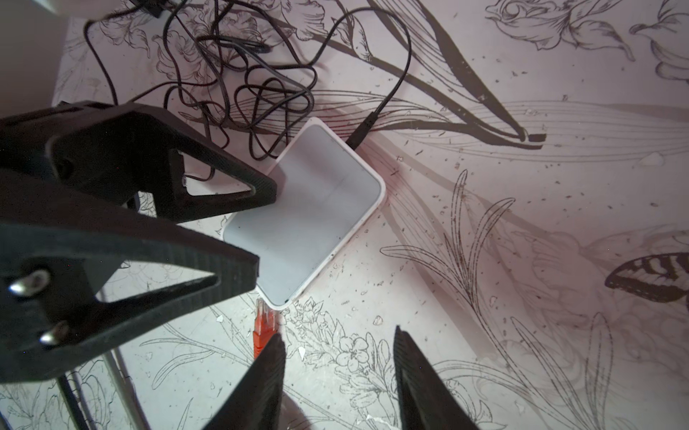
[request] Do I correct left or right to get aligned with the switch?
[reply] left
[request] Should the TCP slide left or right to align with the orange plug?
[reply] left
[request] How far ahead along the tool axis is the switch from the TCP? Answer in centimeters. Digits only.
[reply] 7.5
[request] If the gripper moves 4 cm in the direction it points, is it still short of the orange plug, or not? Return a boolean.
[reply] True
